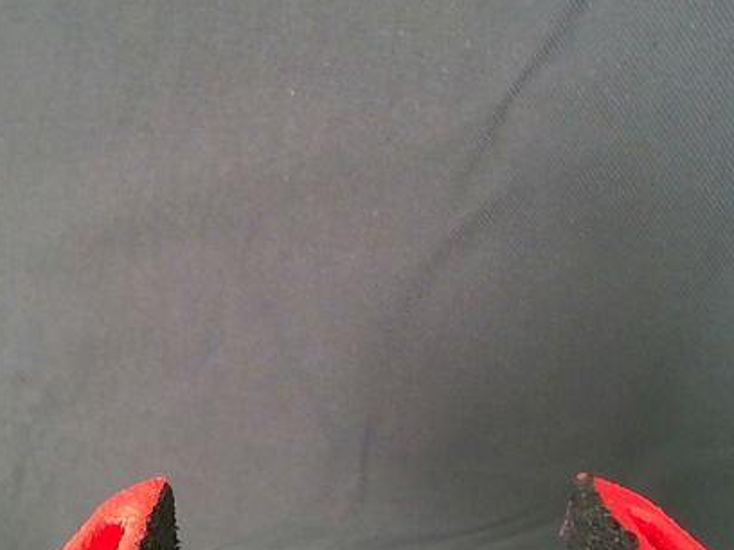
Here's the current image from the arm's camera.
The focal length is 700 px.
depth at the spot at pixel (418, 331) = 21.3 cm
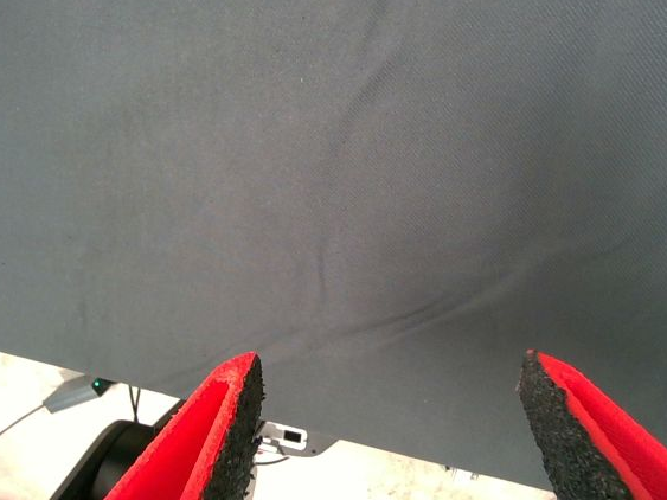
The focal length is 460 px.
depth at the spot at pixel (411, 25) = 16.2 cm
